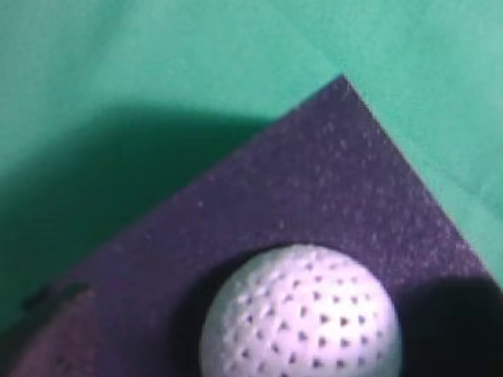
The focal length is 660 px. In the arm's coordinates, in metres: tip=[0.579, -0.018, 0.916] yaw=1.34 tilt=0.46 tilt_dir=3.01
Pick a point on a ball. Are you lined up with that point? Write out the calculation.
Ball: pixel (302, 350)
Where the gripper would land: (312, 274)
Gap right in the picture ~ -0.001 m
Gap up in the picture ~ -0.014 m
Picture right, in the arm's axes = (cos(yaw), sin(yaw)) = (cos(1.34), sin(1.34)) = (0.229, 0.973)
Picture up, in the arm's axes = (-sin(yaw), cos(yaw)) = (-0.973, 0.229)
Move = gap right * picture right + gap up * picture up = -0.001 * (0.229, 0.973) + (-0.014) * (-0.973, 0.229) = (0.013, -0.004) m
New position = tip + move = (0.579, -0.018) + (0.013, -0.004) = (0.592, -0.022) m
Length of the move = sqrt(0.013**2 + (-0.004)**2) = 0.014 m
Lined up (within 0.02 m)? 0.014 < 0.02, so yes
